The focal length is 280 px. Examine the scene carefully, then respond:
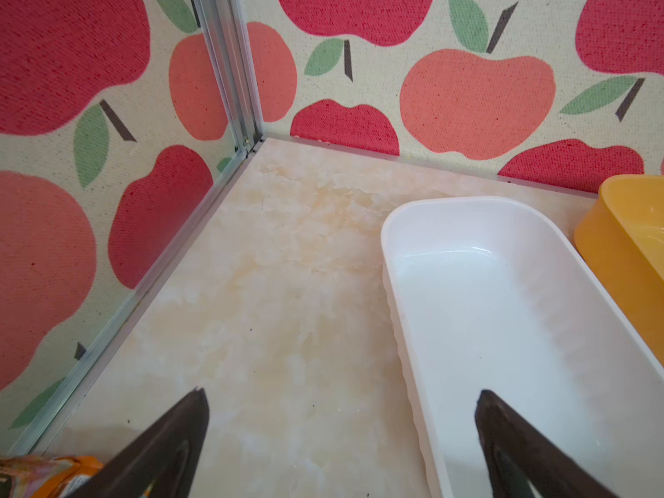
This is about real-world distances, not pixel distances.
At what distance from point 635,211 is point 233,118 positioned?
54.8 centimetres

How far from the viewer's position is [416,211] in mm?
270

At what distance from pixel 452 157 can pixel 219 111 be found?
362 mm

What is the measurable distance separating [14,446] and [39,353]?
7.2cm

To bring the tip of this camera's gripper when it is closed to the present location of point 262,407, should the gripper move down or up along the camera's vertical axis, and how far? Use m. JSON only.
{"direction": "down", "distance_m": 0.068}

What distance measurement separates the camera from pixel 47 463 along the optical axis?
0.186 m

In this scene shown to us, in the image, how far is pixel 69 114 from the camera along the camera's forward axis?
237 millimetres

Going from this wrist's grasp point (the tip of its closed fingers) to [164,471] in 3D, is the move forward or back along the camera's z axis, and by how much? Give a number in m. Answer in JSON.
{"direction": "back", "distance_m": 0.019}

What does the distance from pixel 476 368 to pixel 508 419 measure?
185 millimetres

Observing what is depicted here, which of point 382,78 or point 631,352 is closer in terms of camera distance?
point 631,352

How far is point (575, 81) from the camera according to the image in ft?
1.037

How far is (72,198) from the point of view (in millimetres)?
253

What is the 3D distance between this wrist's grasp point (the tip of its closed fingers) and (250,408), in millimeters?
161

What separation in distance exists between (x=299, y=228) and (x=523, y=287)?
0.247 meters

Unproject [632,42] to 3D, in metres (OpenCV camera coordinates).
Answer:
(0.319, -0.205, 0.281)

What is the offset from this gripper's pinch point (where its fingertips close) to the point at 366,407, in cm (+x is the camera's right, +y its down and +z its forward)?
(2.5, 6.9, 12.9)

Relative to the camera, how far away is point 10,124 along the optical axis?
20.4cm

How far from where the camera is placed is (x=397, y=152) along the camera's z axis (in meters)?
0.442

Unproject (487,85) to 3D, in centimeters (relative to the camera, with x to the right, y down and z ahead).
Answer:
(19.7, -19.5, 34.4)

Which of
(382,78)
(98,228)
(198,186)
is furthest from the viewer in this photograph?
(198,186)

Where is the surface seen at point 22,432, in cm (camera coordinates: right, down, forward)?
(-27.1, 15.0, 25.5)

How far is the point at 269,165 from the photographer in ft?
1.310

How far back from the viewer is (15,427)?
0.247 metres

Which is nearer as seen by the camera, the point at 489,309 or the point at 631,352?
the point at 631,352

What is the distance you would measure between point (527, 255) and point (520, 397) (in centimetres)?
12.7

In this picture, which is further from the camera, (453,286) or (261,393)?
(453,286)

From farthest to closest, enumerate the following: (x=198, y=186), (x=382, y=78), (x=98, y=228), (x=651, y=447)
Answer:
1. (x=198, y=186)
2. (x=382, y=78)
3. (x=98, y=228)
4. (x=651, y=447)
